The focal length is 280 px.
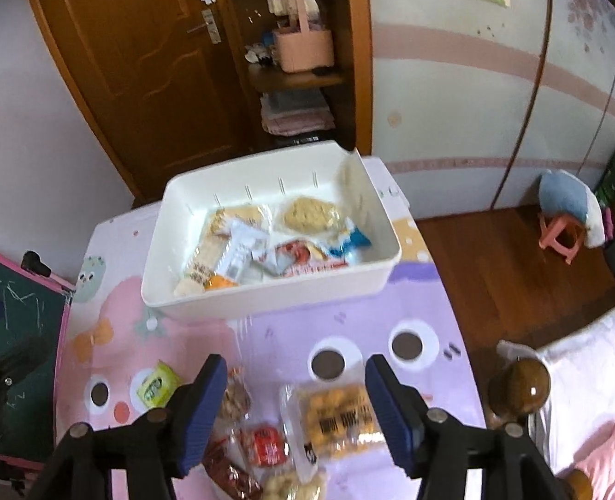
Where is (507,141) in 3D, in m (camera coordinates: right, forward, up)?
(0.871, 0.941, 0.504)

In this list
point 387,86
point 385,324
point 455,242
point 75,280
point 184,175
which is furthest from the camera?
point 455,242

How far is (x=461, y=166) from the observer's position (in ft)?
3.43

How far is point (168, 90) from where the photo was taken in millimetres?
1138

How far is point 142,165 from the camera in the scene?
143.4 centimetres

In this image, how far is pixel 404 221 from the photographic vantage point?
17.13 inches

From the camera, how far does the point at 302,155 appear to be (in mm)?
447

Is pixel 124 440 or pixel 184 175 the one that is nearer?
pixel 124 440

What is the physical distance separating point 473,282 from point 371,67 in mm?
937

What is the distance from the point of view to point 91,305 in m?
0.41

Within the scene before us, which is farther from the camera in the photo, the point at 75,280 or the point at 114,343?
the point at 75,280

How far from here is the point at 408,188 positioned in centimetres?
112.1

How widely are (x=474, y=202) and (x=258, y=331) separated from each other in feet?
4.34

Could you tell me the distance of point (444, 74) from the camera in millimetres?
713

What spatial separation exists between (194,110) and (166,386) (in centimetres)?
139.8

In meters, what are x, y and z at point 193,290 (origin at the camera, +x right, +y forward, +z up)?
(-0.159, 0.369, -0.054)

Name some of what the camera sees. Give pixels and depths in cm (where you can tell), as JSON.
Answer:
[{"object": "green packet", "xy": [156, 386], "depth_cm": 29.8}, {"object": "pink stool", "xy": [553, 228]}, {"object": "dark red packet", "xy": [233, 473], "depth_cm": 22.8}, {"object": "wooden post", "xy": [521, 388], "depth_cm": 33.8}, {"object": "white bin", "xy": [369, 264]}, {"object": "small red packet", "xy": [265, 443], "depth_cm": 23.9}]

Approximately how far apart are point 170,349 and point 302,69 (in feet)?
2.94
